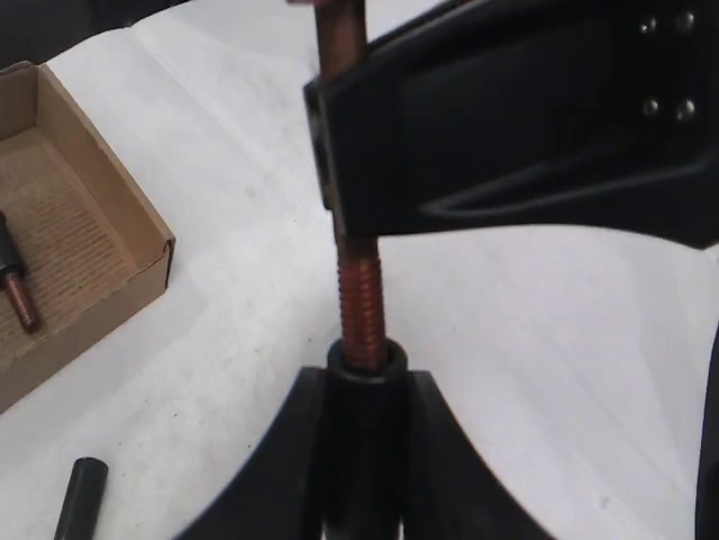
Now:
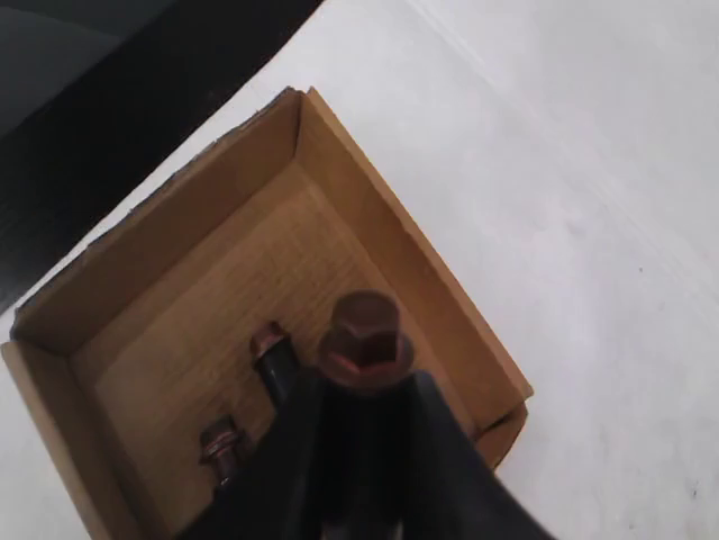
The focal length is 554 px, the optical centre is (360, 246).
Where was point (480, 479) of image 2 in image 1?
on the gripper
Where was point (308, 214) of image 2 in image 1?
[39, 159]
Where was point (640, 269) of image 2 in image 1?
[293, 218]
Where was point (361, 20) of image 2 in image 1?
[114, 62]
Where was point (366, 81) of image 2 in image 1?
[109, 93]
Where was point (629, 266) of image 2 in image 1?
[285, 215]
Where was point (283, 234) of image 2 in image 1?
[15, 167]
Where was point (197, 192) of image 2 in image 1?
out of view
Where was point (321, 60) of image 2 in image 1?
[77, 78]
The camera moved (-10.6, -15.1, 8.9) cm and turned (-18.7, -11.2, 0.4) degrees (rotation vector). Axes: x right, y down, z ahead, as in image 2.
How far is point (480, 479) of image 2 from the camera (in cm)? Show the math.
In image 1: it moves with the camera, so can't triangulate
Depth ≈ 8.3 cm
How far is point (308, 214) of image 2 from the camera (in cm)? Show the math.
In image 1: (39, 159)
Lens distortion: small
With the camera's turn undone = (39, 159) rotated by (18.7, 11.2, -0.4) degrees = (145, -24)
Parallax in y = -24 - 214 = -238 px
Pixels from centre = -24 - 246 = -270 px
Depth = (focal length * move down - pixels from centre * move ahead) / parallax = (554 * (-15.1) - (-270) * 8.9) / (-238) = (-8365.4 - (-2403)) / (-238) = -5962.4 / (-238) = 25.1 cm
